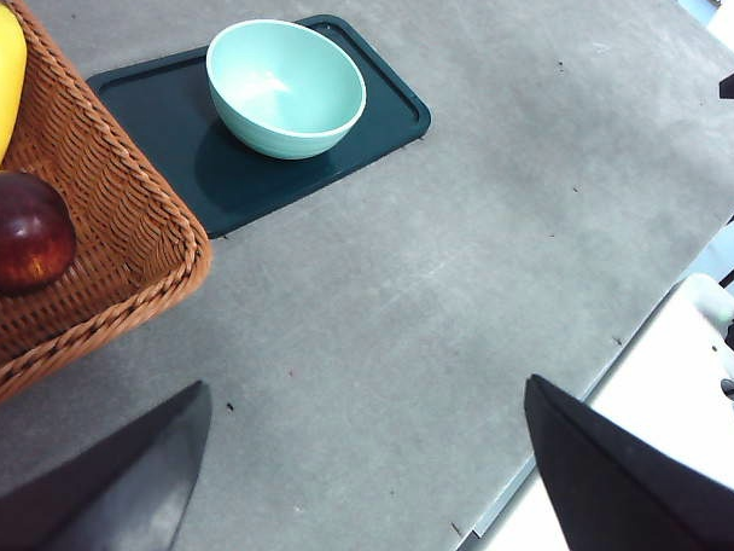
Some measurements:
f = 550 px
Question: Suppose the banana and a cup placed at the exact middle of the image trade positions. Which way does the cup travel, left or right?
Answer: left

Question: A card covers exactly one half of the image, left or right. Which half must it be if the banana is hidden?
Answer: left

